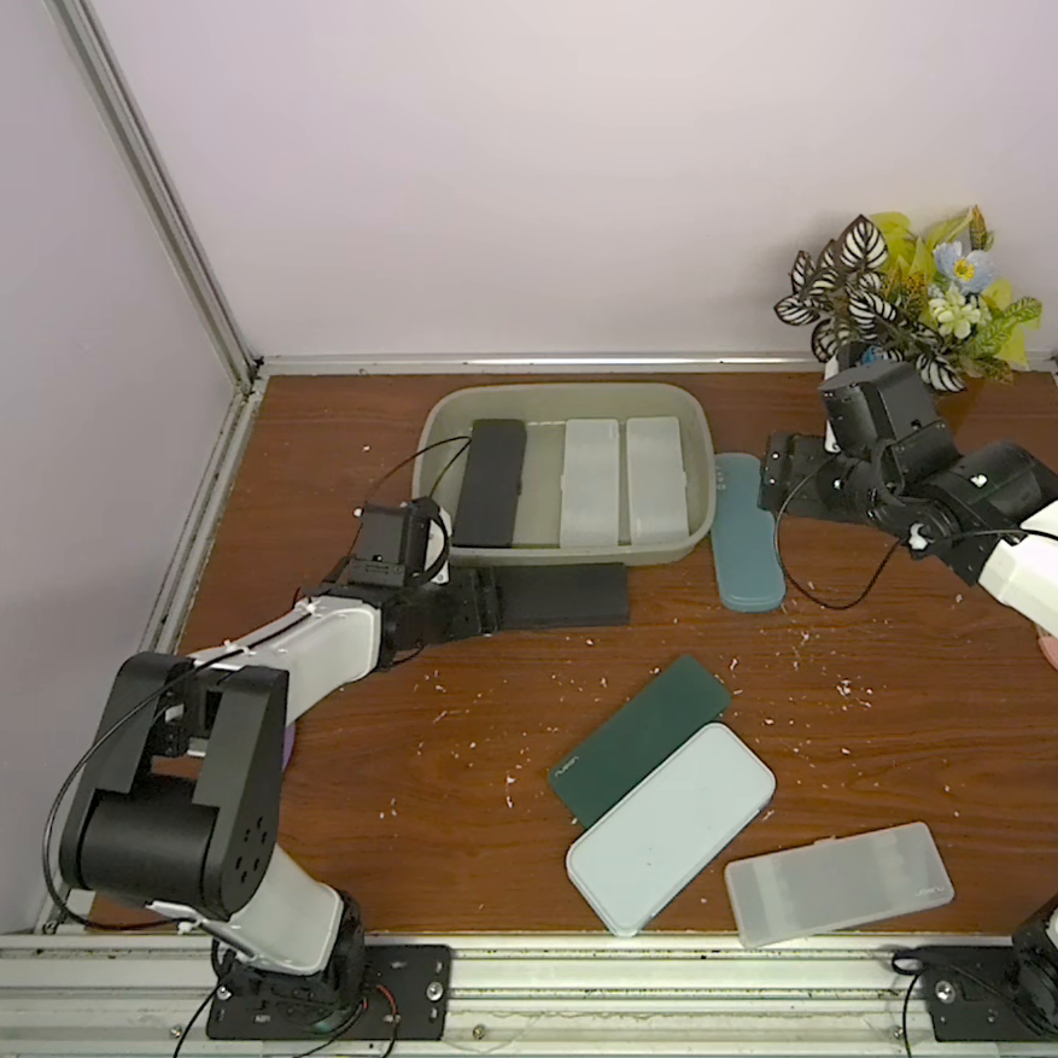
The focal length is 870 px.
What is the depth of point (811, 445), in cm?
69.9
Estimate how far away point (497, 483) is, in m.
1.084
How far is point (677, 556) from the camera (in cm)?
101.3
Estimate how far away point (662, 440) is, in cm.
111.6
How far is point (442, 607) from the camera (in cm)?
84.3
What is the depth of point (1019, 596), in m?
0.515
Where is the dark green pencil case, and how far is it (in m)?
(666, 717), 0.898 m
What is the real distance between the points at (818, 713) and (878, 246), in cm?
50.7
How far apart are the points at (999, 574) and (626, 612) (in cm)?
50.5
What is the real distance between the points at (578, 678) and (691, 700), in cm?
12.3
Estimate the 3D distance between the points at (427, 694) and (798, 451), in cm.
49.3
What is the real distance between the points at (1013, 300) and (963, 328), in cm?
7.2
